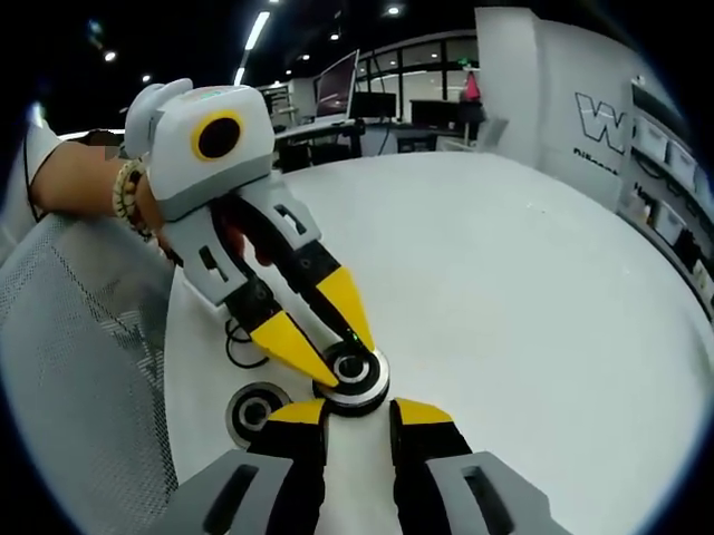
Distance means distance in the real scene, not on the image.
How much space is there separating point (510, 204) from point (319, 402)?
0.441 metres

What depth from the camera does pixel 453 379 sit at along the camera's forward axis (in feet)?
0.437

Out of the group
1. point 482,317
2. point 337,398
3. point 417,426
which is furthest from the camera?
point 482,317

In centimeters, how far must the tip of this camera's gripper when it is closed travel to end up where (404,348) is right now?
4.2

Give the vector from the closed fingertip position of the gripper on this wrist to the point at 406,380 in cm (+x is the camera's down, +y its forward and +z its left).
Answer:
(0.0, 1.0, -2.5)

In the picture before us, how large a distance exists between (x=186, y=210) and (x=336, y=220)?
0.216 metres

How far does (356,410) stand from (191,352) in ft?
0.460

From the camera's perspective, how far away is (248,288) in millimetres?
107

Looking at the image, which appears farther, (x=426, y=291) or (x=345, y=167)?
(x=345, y=167)

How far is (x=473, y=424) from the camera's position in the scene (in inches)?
4.27

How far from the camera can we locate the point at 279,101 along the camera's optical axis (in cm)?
381.2

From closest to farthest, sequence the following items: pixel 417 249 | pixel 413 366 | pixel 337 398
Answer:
pixel 337 398 → pixel 413 366 → pixel 417 249

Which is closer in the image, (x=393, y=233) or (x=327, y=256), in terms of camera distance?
(x=327, y=256)

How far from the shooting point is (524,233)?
27.5 cm

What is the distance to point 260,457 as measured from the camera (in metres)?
0.053

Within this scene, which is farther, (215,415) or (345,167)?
(345,167)

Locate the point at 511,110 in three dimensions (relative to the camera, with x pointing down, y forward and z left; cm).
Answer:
(-142.3, 126.4, -125.7)

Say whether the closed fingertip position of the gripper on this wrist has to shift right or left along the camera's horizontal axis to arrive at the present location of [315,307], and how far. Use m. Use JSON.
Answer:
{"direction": "left", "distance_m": 0.030}

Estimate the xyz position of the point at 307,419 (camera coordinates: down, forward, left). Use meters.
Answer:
(0.056, 0.083, 0.022)

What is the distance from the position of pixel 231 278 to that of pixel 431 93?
4.027 metres

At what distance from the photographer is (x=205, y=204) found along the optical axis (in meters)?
0.111

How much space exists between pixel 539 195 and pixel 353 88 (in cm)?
56.3

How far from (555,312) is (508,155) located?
2.004 meters

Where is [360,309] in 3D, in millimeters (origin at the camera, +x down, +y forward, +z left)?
(15, 126, 0)

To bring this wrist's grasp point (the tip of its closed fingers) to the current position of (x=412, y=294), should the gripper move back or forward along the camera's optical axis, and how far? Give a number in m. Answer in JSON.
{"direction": "forward", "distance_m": 0.067}

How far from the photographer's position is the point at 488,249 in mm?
243

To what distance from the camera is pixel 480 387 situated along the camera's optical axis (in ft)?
0.414
